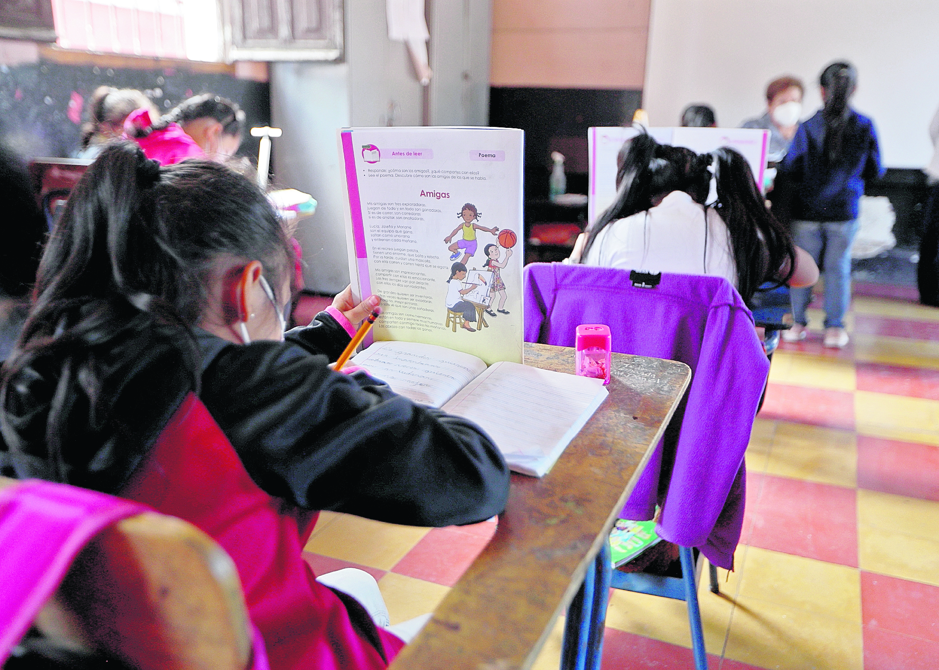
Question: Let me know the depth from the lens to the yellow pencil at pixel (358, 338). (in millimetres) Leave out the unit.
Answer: 1171

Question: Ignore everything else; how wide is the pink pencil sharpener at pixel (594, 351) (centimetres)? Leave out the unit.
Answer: 4.3

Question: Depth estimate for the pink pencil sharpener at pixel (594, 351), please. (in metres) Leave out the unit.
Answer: 1.282

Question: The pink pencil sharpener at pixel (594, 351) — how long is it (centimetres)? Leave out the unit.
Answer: 6.9

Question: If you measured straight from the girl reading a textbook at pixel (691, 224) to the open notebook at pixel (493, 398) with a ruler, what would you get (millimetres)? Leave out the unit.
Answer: 770

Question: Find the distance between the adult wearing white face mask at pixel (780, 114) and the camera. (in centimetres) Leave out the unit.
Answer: 396.7

